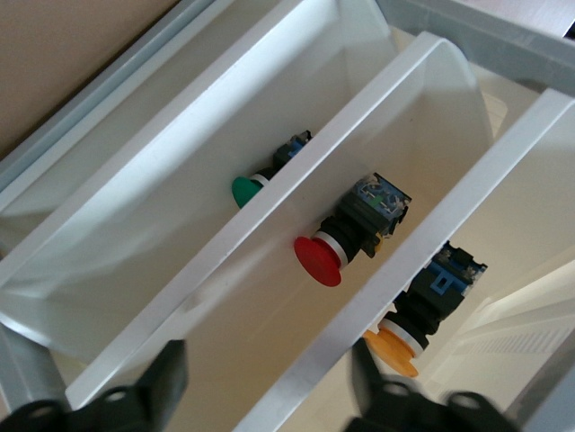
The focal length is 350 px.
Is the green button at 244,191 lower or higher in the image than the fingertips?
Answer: Higher.
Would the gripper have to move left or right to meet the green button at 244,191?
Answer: Left.
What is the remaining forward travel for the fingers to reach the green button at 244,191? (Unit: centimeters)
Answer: 10.5 centimeters.
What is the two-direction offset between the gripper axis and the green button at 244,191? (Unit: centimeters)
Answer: 2.4 centimeters to the left and 7.5 centimeters up.
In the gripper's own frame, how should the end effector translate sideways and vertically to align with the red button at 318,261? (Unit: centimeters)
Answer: 2.9 centimeters to the right and 2.7 centimeters up.
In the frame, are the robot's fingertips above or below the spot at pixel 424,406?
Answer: Above.
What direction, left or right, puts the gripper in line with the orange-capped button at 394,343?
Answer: Right.
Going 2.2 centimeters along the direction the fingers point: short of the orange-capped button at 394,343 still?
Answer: Yes.
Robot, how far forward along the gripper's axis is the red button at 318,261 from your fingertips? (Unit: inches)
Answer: 3.0 inches.
